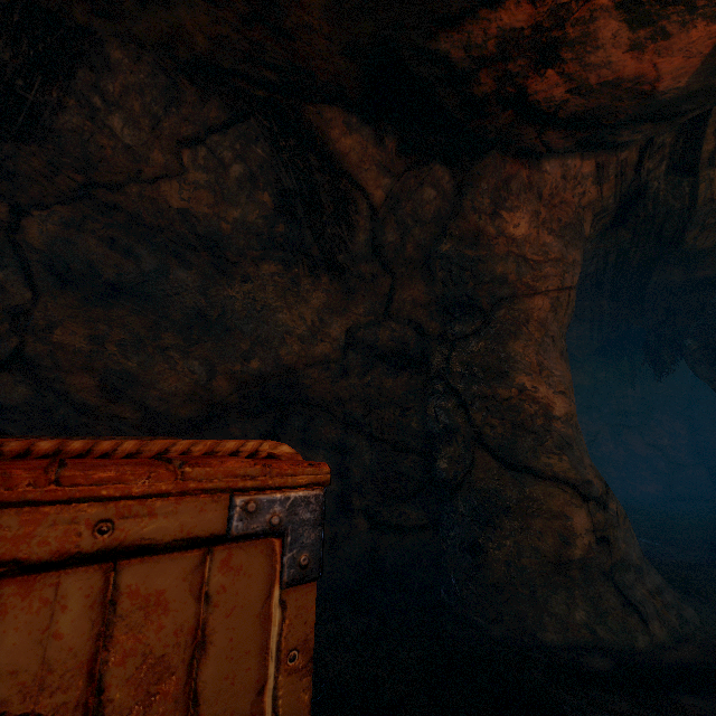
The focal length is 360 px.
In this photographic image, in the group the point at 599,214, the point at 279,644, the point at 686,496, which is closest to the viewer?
the point at 279,644

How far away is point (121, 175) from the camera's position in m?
3.70

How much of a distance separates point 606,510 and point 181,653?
4260mm

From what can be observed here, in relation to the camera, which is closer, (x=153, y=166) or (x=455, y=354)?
(x=153, y=166)

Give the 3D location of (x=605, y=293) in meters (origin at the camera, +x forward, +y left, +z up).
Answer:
(8.02, -5.55, 1.44)

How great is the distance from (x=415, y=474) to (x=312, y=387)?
1.75 m

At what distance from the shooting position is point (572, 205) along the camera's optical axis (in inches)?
164

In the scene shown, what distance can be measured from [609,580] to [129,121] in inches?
253

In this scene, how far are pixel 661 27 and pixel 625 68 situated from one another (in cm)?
31

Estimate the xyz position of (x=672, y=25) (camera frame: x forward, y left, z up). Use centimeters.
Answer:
(262, -231, 244)

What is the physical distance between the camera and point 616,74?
2.98 meters

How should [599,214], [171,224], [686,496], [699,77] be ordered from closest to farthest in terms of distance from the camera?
[699,77] < [171,224] < [599,214] < [686,496]

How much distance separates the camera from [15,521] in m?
0.56

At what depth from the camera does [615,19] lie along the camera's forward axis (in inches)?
101

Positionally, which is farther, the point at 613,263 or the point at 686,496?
the point at 686,496

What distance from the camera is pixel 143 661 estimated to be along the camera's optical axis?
2.13ft

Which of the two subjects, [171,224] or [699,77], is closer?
[699,77]

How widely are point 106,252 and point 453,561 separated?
5.42 meters

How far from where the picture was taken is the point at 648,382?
12.3 m

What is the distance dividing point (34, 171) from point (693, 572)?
28.0 feet

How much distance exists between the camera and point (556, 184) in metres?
4.09

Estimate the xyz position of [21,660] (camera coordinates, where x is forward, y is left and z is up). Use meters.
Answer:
(0.56, 0.52, -0.47)

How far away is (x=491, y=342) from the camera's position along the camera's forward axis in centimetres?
423
